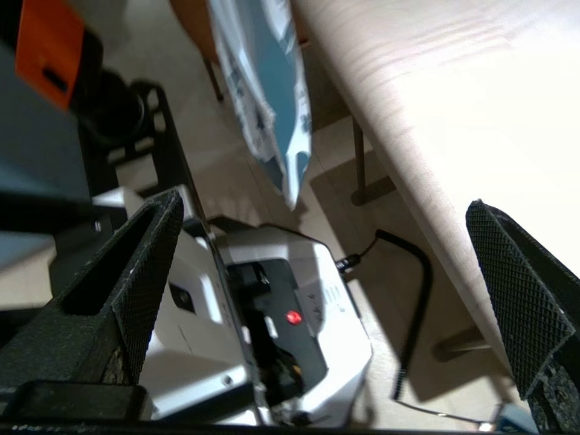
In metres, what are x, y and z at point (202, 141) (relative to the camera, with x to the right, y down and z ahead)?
(-0.317, -0.278, 1.404)

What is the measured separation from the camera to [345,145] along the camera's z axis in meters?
1.240

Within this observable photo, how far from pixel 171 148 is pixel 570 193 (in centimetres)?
52.8

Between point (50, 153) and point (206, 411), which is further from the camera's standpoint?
point (50, 153)

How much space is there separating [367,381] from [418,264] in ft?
1.109

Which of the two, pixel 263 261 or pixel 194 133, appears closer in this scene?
pixel 263 261

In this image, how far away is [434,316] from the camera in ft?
3.302

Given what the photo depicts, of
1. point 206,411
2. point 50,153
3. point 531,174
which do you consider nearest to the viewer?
point 531,174

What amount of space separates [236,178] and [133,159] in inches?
27.24

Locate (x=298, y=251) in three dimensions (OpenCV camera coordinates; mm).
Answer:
(20, 74, 875)

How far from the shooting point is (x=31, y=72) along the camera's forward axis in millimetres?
448

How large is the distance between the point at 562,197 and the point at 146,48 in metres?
1.715

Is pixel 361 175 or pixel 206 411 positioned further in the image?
pixel 361 175

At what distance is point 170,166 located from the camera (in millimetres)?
608

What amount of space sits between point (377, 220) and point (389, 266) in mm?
140

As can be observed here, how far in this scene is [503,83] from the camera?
33.2 centimetres

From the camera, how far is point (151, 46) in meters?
1.626

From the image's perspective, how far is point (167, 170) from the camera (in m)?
0.607

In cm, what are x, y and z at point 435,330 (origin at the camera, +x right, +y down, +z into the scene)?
(37.7, 29.2, 99.5)

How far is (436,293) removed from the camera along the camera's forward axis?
1.024 metres

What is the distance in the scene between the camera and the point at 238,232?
3.082ft

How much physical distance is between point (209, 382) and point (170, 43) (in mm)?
1516

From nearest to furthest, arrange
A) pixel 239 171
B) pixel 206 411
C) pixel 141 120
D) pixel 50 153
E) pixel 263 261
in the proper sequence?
pixel 206 411, pixel 141 120, pixel 263 261, pixel 50 153, pixel 239 171
